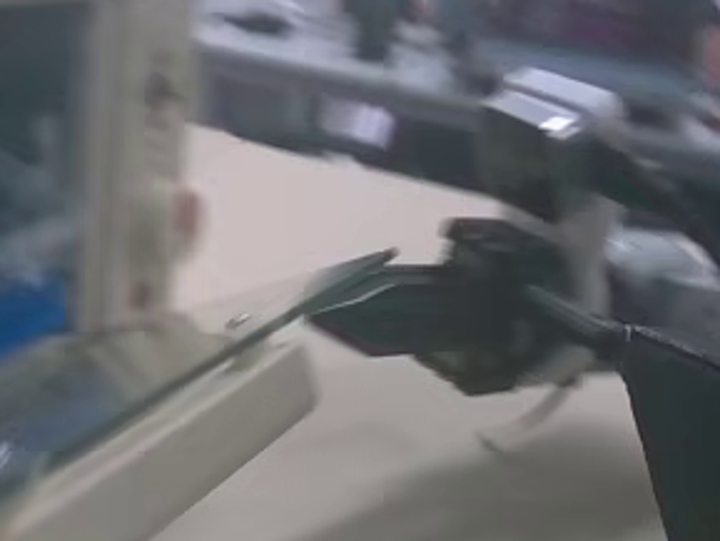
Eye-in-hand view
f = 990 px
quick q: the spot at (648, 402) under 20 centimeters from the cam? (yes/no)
Yes
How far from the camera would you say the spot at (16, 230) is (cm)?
About 40.3 centimeters
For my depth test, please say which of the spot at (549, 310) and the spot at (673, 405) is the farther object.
The spot at (549, 310)
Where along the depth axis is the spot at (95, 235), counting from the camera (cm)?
About 37.9 centimeters
